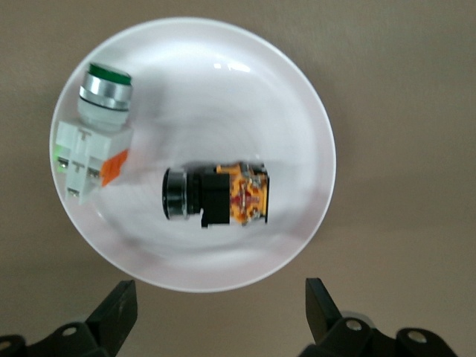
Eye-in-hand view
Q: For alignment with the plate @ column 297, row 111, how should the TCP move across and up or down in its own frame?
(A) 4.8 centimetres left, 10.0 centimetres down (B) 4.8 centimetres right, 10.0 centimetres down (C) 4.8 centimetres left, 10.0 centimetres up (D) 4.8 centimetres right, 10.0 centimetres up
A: D
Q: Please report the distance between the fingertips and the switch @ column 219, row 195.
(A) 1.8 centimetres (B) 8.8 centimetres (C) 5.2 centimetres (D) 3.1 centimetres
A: C
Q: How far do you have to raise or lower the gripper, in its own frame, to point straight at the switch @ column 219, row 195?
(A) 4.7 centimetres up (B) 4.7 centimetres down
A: A
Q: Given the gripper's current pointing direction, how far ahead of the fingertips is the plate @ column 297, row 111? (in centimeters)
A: 3.0 centimetres
